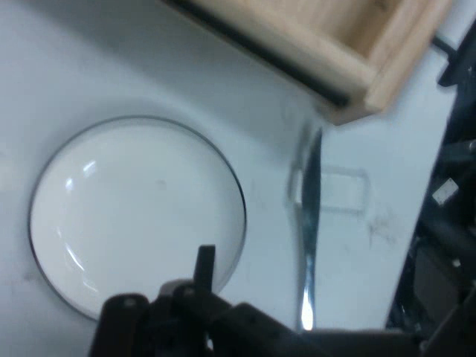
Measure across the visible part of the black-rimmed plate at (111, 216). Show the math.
Real size ~ 18.4 cm
Edge pixels: (29, 237), (240, 186)
Size in pixels = sqrt((240 - 29)**2 + (237 - 186)**2) = 217 px
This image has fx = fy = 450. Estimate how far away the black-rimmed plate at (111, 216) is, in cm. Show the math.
Distance from the camera = focal length * real size / size in pixels = 450 * 18.4 / 217 = 38.2 cm
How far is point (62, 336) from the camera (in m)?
0.40
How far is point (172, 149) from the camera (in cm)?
40.2
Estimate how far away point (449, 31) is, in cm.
42.4
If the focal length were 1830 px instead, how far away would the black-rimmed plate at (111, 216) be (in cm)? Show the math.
Distance from the camera = focal length * real size / size in pixels = 1830 * 18.4 / 217 = 155.2 cm
